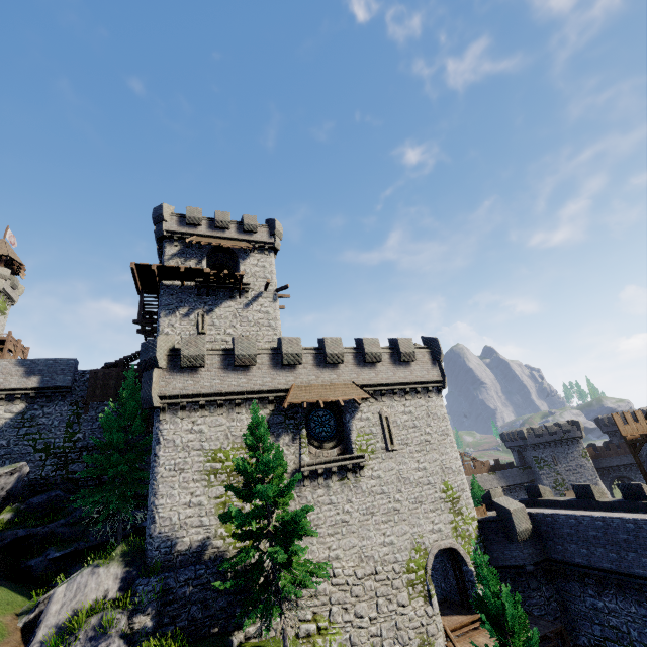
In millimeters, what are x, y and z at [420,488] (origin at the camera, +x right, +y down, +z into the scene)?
(6249, 10698, 20938)

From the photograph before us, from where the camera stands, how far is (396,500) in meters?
20.1

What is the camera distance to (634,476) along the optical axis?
6000 centimetres

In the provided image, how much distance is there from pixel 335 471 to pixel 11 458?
82.7ft

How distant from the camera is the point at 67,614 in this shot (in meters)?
13.2

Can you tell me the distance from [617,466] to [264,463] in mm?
76906

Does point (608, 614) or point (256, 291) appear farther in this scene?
point (256, 291)

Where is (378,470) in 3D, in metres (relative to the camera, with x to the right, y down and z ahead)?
(3.50, 9.34, 20.53)

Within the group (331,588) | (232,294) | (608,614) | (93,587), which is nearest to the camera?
(93,587)

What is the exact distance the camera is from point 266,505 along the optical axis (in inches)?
570

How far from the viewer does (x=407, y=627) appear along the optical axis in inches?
667

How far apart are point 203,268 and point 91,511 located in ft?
58.3

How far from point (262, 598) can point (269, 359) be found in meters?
12.1

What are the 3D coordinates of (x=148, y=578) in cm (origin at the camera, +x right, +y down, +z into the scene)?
(-782, 1137, 1441)

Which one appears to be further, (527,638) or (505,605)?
(505,605)

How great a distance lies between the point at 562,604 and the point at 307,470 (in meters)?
18.0

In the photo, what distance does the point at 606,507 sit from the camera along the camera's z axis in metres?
20.9

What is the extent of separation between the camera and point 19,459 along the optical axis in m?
24.9

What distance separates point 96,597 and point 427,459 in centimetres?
1869

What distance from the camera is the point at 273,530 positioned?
14664mm

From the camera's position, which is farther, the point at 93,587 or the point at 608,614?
the point at 608,614

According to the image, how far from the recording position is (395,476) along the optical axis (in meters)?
20.7

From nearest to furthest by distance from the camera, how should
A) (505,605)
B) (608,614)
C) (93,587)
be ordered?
1. (505,605)
2. (93,587)
3. (608,614)
